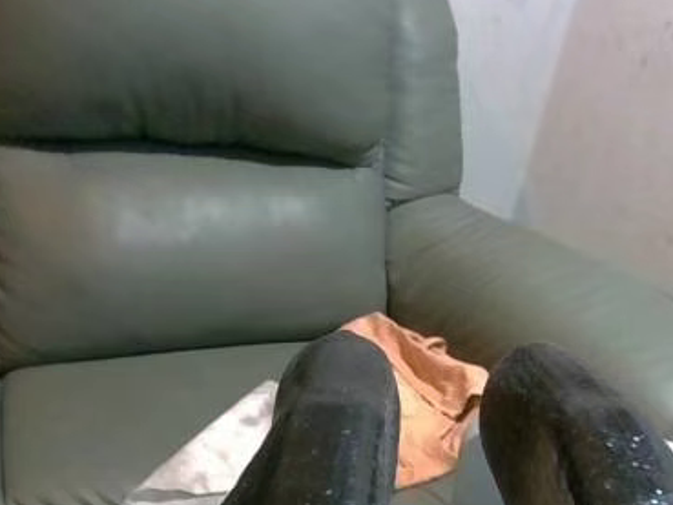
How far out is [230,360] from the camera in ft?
3.021

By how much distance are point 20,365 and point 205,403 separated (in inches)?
9.24

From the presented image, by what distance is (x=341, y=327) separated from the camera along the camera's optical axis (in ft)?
3.398

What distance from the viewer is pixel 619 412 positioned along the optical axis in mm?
73

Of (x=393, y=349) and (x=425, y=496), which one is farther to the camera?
(x=393, y=349)

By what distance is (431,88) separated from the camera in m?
1.169

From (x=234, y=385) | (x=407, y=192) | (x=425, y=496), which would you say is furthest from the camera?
(x=407, y=192)

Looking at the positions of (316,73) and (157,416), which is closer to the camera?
(157,416)

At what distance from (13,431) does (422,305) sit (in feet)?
1.739

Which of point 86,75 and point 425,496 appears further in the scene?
point 86,75

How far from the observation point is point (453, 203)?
1.152m

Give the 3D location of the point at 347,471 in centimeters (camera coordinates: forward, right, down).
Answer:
(6.7, 0.1, 2.0)

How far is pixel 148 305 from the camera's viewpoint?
2.983 ft

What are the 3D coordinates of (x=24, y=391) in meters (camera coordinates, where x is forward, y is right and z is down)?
(0.840, -0.346, 0.155)

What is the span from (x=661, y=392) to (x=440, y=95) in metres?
0.599

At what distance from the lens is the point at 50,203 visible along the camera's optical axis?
2.955 feet

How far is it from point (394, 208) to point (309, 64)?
0.867ft

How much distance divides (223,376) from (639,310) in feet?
1.668

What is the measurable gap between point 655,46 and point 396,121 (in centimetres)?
54.9

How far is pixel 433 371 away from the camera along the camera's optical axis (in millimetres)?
881

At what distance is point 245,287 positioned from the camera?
37.74 inches

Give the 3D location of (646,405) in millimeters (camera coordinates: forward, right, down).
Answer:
(778, 340, 168)

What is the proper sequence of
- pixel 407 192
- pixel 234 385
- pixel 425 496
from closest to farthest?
pixel 425 496, pixel 234 385, pixel 407 192
